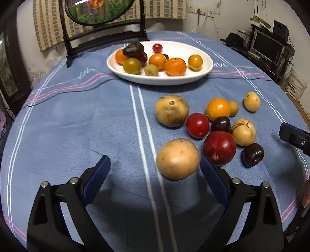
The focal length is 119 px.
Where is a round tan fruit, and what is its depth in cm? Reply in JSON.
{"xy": [177, 158], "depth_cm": 10.4}
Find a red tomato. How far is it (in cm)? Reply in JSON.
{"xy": [197, 125], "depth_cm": 13.2}
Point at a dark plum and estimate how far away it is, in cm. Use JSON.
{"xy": [253, 155], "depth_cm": 10.5}
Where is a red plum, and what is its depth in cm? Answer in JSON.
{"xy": [220, 147], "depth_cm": 10.2}
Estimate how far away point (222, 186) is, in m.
0.06
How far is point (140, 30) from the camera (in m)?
0.41
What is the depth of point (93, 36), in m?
0.78
